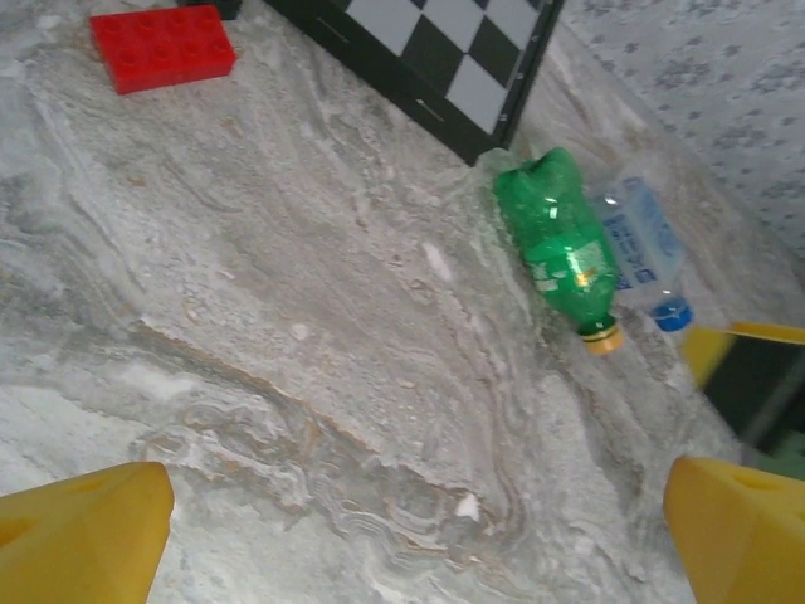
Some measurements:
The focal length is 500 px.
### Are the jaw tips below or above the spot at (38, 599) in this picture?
The jaw tips appear above the spot at (38, 599) in the picture.

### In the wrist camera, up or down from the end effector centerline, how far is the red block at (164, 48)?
About 3.2 inches up.

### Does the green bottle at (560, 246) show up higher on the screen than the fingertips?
Yes.

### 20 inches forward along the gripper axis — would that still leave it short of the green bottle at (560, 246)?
No

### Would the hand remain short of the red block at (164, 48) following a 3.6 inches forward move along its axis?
Yes

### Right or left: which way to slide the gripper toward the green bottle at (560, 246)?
From what I can see, right.

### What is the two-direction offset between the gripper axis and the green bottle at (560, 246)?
Move 4.1 inches right and 1.8 inches down.

